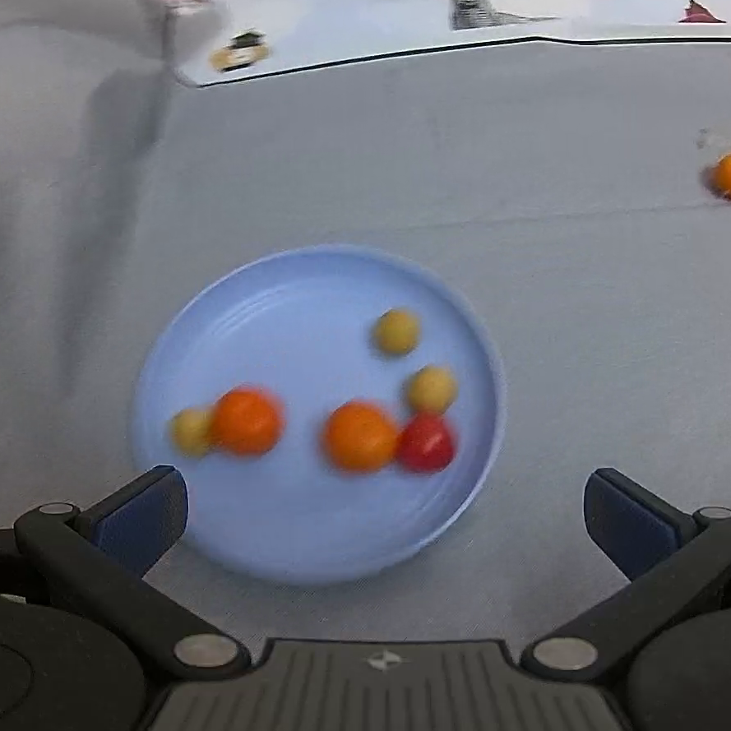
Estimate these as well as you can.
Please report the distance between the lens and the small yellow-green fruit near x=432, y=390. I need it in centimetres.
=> approximately 32.2 centimetres
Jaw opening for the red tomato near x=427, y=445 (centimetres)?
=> approximately 2.9 centimetres
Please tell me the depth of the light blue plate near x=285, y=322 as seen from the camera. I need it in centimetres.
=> approximately 36.5 centimetres
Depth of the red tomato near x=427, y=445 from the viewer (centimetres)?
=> approximately 30.1 centimetres
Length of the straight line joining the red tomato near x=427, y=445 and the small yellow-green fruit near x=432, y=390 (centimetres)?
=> approximately 3.3 centimetres
